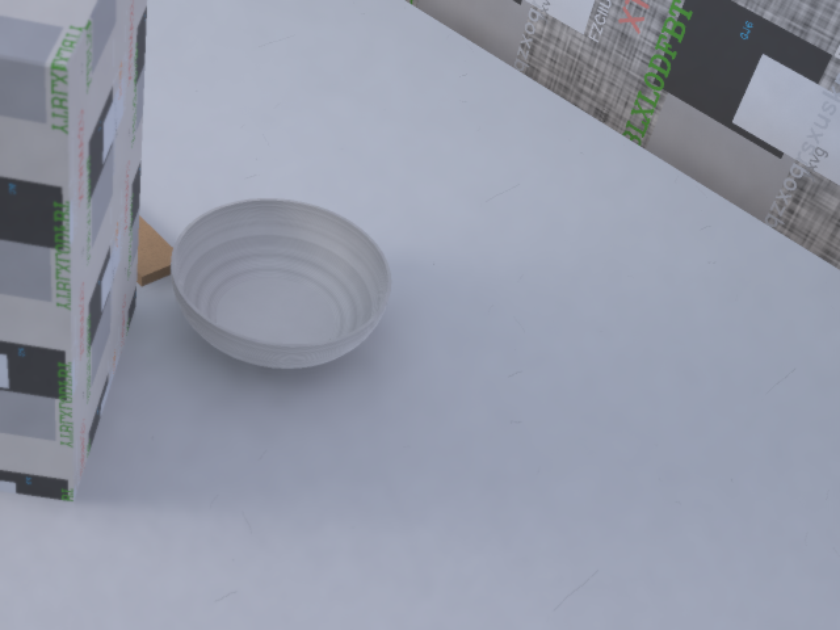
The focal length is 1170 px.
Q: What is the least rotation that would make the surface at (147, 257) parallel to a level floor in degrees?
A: 0 deg
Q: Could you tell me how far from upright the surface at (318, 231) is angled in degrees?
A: 20 deg
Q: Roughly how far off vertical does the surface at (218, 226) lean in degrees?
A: 14 deg
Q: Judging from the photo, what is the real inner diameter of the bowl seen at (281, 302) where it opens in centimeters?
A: 10.1 centimetres
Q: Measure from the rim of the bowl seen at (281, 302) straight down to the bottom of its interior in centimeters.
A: 3.3 centimetres
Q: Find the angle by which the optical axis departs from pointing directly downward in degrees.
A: 48 deg
